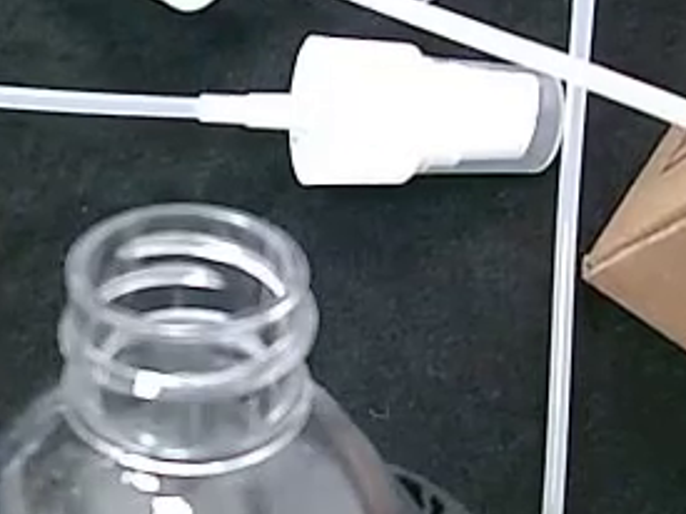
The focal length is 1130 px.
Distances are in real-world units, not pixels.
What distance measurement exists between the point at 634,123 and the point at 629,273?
32 millimetres

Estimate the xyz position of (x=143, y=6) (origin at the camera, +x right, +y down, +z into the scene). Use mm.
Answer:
(-34, -43, 198)

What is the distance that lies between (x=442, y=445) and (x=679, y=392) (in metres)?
0.04

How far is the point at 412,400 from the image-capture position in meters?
0.19

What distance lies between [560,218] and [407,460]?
2.01 inches

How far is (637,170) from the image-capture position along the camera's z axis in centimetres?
21.0

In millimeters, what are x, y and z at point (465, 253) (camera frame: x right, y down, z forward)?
(21, 0, 198)

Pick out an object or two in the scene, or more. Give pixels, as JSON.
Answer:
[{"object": "held bottle", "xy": [185, 512]}]

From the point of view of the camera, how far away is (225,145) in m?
0.19

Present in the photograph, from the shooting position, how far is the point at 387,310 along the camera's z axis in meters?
0.19

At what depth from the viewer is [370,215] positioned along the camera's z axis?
197 mm

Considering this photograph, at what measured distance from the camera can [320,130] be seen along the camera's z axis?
18.4cm

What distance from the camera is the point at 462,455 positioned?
0.19 meters

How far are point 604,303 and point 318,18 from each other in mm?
70

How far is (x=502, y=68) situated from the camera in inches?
7.73
